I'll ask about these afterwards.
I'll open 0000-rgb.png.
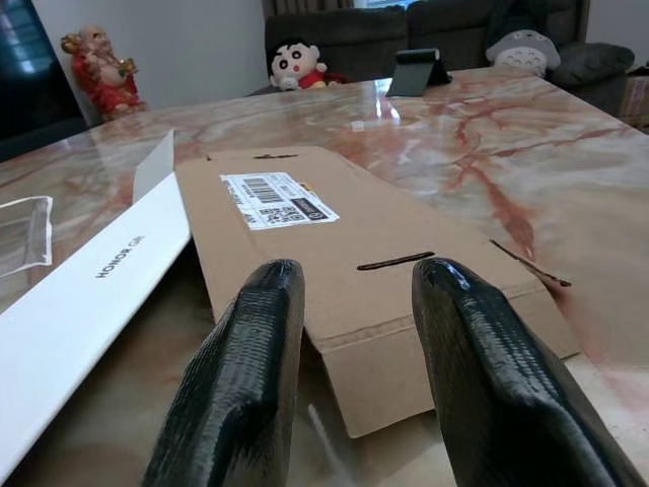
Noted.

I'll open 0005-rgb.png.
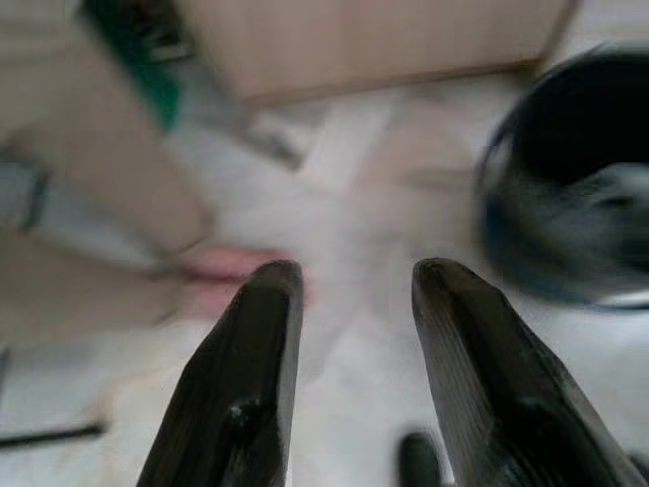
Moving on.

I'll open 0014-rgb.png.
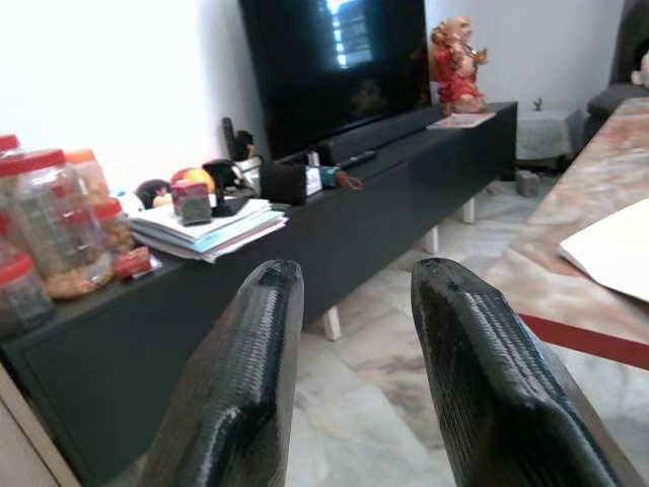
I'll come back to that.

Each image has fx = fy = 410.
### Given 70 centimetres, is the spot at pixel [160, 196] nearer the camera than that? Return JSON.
{"answer": false}

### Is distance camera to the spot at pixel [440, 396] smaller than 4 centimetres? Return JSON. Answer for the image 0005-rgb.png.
{"answer": false}

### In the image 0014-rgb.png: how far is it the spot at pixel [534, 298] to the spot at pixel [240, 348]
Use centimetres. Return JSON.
{"answer_cm": 27.1}

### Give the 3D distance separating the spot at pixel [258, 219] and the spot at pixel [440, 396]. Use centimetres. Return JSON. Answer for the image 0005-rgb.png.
{"answer_cm": 73.4}

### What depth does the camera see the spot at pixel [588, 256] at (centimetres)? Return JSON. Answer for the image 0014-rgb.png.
{"answer_cm": 29.9}

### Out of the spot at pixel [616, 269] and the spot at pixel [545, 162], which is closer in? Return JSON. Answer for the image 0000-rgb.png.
{"answer": "spot at pixel [616, 269]"}

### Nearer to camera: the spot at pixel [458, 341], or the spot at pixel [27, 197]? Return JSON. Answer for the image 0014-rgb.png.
{"answer": "spot at pixel [458, 341]"}

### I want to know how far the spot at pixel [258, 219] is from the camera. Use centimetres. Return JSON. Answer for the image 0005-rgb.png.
{"answer_cm": 79.7}

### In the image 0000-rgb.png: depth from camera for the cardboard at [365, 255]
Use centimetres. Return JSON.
{"answer_cm": 19.0}

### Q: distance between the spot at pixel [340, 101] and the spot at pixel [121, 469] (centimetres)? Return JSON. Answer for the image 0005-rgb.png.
{"answer_cm": 77.4}

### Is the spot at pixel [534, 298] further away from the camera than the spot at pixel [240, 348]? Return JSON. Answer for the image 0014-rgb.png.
{"answer": true}

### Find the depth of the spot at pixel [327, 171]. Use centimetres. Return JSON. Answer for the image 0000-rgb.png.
{"answer_cm": 31.1}

